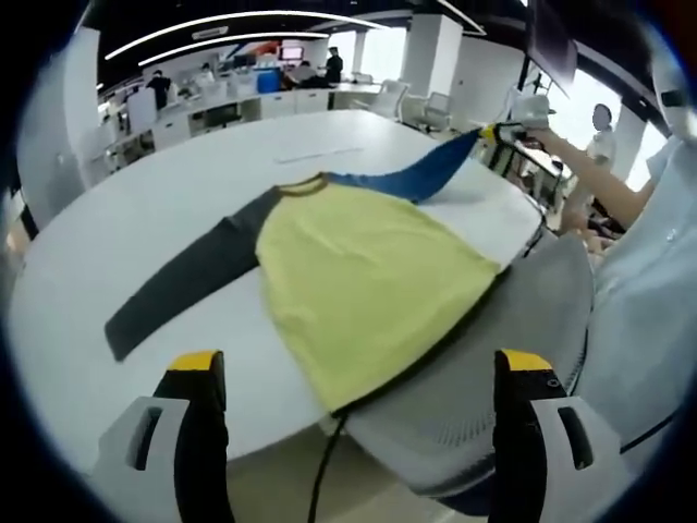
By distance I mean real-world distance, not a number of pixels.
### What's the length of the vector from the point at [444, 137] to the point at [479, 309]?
about 4.324 m

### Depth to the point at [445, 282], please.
about 0.351 m

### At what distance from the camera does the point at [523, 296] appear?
about 0.340 m

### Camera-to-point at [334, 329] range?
about 0.277 m

